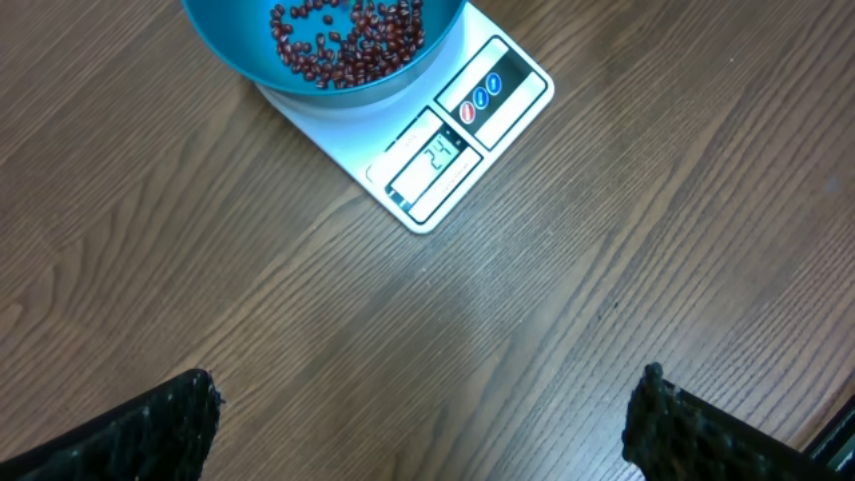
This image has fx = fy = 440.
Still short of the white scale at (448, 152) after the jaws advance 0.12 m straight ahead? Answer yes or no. yes
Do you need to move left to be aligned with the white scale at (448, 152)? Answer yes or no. no
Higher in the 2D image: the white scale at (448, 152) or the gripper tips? the white scale at (448, 152)
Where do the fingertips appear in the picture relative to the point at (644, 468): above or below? above
